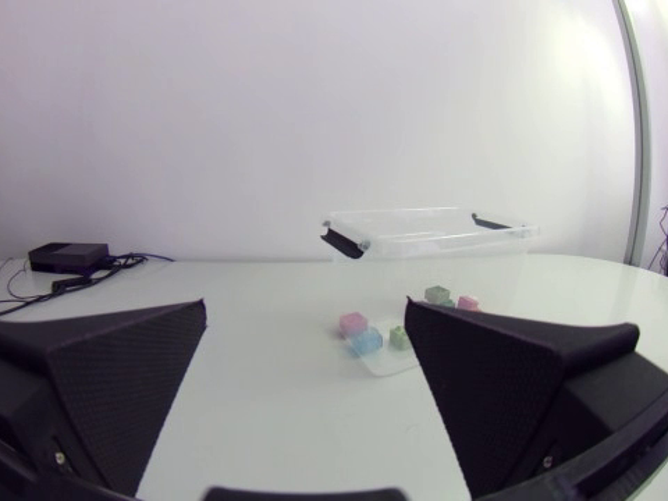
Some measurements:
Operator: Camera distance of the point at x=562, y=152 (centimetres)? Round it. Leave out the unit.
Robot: 82
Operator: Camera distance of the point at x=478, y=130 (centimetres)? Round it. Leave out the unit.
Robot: 77
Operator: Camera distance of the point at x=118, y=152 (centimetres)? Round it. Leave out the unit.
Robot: 66
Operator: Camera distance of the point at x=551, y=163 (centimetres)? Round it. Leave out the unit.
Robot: 83
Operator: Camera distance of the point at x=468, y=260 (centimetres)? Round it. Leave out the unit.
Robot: 37
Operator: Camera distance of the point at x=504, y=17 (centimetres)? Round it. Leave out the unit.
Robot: 67
